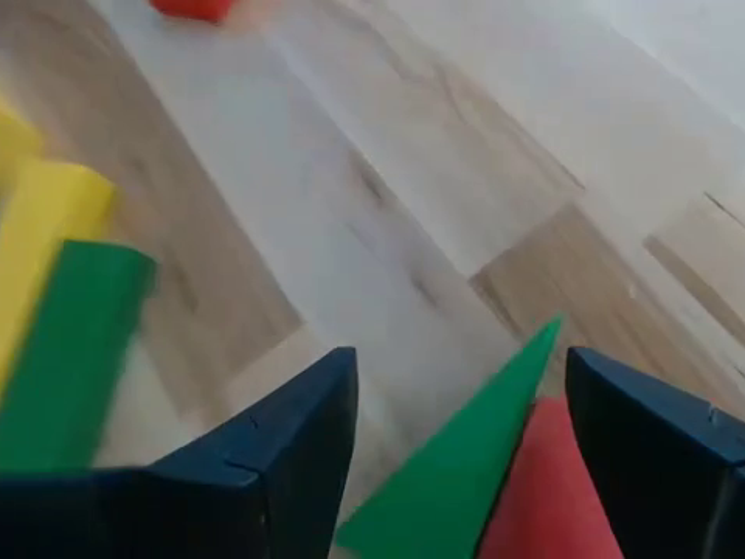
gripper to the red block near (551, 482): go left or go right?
Right, as far as I can tell.

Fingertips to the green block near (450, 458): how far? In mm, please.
My estimate: 20 millimetres.

